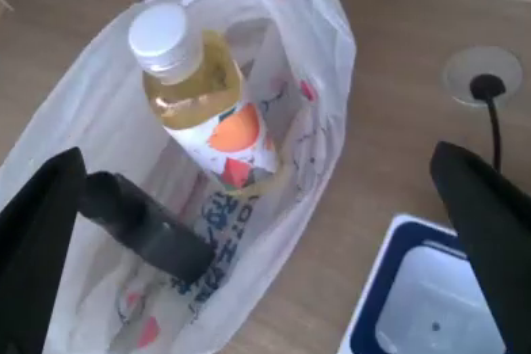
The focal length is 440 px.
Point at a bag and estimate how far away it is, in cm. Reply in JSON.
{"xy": [137, 326], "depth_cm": 36.6}
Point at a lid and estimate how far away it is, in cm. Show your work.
Location: (164, 41)
Edges: (145, 10), (186, 75)
Size in pixels = √((186 - 145)² + (75 - 10)²) = 77 px
Real size ≈ 4.3 cm
Depth = focal length × real size / size in pixels = 440 × 4.3 / 77 = 24.6 cm
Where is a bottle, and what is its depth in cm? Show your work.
Location: (210, 117)
Edges: (159, 117), (241, 76)
Size in pixels = √((241 - 159)² + (117 - 76)²) = 92 px
Real size ≈ 5.9 cm
Depth = focal length × real size / size in pixels = 440 × 5.9 / 92 = 28.2 cm
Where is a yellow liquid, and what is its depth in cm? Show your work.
Location: (186, 102)
Edges: (155, 113), (232, 59)
Size in pixels = √((232 - 155)² + (113 - 59)²) = 94 px
Real size ≈ 6.1 cm
Depth = focal length × real size / size in pixels = 440 × 6.1 / 94 = 28.6 cm
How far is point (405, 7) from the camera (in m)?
0.432
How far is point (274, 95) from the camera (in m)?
0.422
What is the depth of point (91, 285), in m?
0.385
